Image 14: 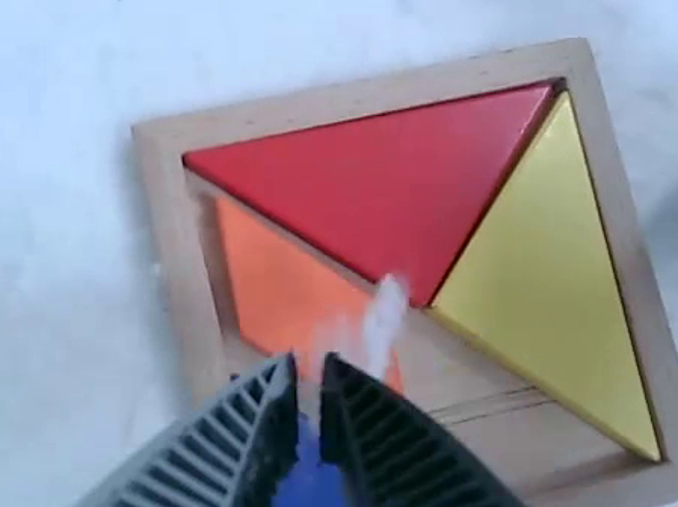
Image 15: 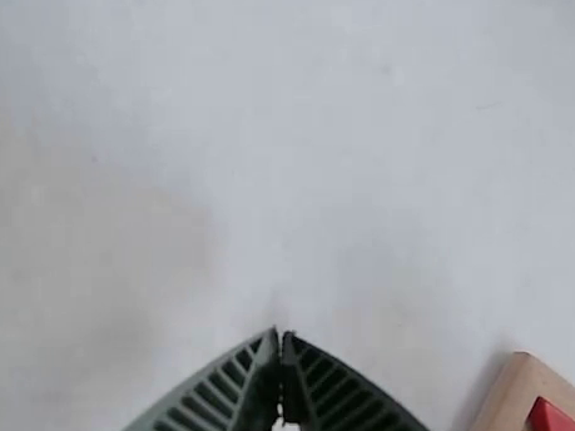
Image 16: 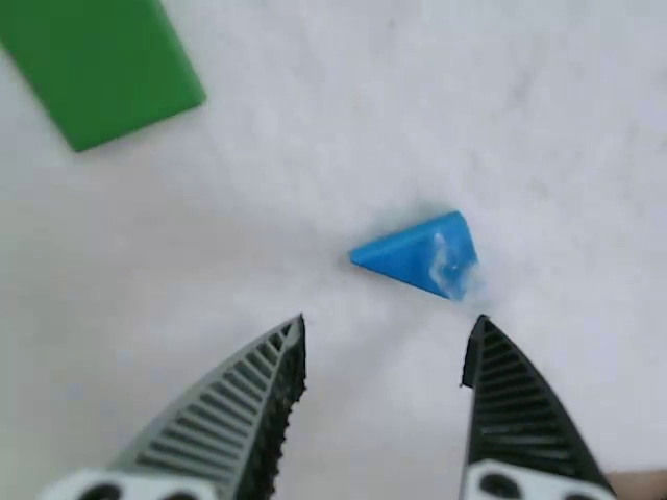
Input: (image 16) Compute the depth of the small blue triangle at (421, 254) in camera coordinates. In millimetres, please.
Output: Depth: 135 millimeters.
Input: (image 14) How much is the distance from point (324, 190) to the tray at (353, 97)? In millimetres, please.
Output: I'd say 27 millimeters.
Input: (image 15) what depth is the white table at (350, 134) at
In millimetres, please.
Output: I'd say 186 millimeters.
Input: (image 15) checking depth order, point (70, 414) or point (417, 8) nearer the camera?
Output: Going with point (70, 414).
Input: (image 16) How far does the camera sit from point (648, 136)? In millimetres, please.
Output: I'd say 130 millimeters.
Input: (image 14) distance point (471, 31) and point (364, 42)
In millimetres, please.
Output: Roughly 31 millimeters.
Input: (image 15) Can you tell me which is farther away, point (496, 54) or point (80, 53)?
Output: Point (496, 54) lies farther out.
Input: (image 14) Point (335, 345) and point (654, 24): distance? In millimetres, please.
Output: approx 132 millimeters
